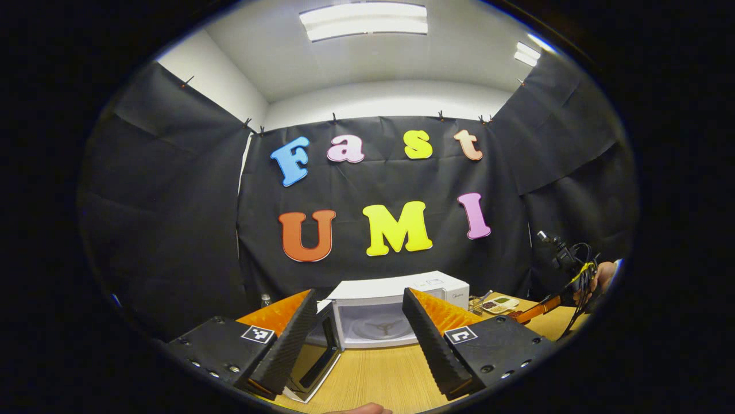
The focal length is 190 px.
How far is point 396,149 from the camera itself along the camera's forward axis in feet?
3.456

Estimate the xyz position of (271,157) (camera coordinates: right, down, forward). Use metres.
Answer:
(-0.591, -0.372, 1.013)

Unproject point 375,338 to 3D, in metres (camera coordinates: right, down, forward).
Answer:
(0.030, 0.439, 0.421)

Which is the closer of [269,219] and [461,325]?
[461,325]

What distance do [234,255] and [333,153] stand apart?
86.2cm

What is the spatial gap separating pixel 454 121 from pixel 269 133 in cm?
136.7

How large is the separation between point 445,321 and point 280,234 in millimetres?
939

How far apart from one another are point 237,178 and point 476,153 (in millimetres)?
1513

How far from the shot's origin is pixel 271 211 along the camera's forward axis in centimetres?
90.8

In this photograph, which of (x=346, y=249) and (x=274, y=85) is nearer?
(x=346, y=249)

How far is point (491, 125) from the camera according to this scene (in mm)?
1046

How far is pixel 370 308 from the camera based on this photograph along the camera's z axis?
463 millimetres

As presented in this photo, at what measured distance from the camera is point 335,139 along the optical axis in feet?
3.522

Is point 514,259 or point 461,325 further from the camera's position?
point 514,259

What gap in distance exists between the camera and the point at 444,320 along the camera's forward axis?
0.276ft

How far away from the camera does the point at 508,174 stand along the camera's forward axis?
917 millimetres

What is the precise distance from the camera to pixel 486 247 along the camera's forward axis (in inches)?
33.09
